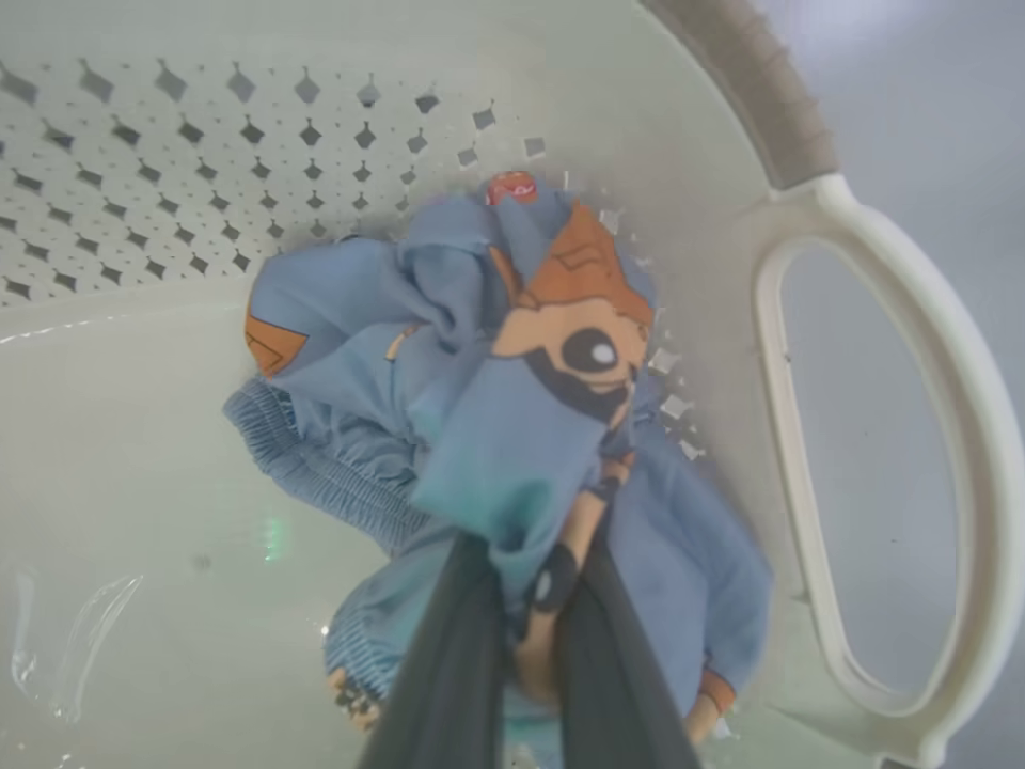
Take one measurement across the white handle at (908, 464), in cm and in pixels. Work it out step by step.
Actual size ≈ 4.5 cm
Endpoints: (786, 489), (1021, 442)
Size in pixels = sqrt((1021 - 786)^2 + (489 - 442)^2) = 240 px
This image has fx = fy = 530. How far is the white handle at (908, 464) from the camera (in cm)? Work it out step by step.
Depth = focal length * actual size / size in pixels = 530 * 4.5 / 240 = 9.9 cm
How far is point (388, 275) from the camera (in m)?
0.126
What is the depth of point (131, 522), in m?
0.198
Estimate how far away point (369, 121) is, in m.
0.122
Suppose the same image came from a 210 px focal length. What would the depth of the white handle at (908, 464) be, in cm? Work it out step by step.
Depth = focal length * actual size / size in pixels = 210 * 4.5 / 240 = 3.9 cm
